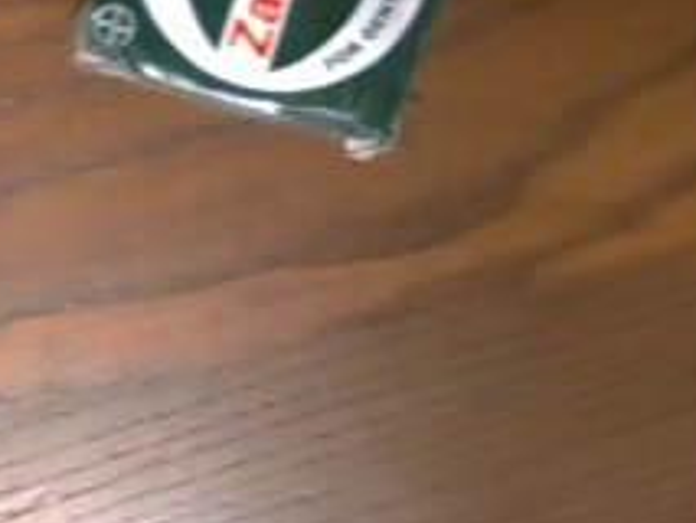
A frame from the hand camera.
Let me check the distance from the spot at [249, 367] to the spot at [249, 57]. [m] Reply in plain English.
Answer: Looks like 0.069 meters.
What's the camera's distance to the spot at [249, 367], in m? Reply in plain English.
Answer: It's 0.226 meters away.
Could you figure out which of the spot at [632, 341] and the spot at [249, 57] is farther away? Reply in plain English.
Answer: The spot at [632, 341] is further away.
What's the camera's distance to the spot at [390, 233], in m? Reply in plain English.
Answer: I'd say 0.226 meters.
farther from camera: the spot at [122, 263] or the spot at [168, 40]? Reply in plain English.
Answer: The spot at [122, 263] is further.
Depth estimate for the spot at [112, 129], please. [m] Reply in plain English.
Answer: The depth is 0.212 meters.
